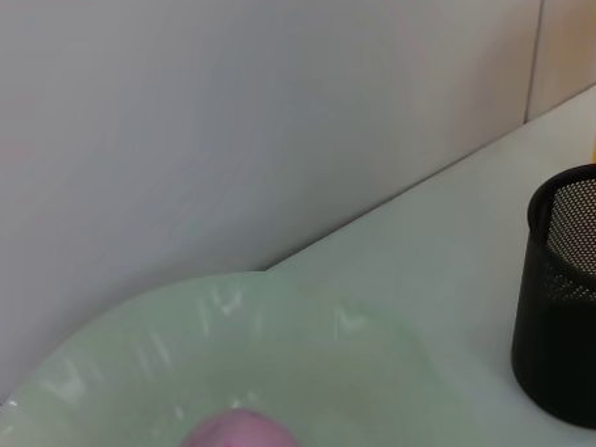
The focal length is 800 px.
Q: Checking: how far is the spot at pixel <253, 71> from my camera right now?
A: The spot at pixel <253, 71> sits about 41.5 cm away.
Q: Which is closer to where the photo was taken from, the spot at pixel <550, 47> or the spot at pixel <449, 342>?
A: Going with the spot at pixel <449, 342>.
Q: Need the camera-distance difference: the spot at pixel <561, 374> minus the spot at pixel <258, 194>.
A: Looks like -8.1 cm.
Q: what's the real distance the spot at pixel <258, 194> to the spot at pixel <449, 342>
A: Around 13.8 cm, point to point.
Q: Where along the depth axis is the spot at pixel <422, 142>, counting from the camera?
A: 53.3 cm from the camera.
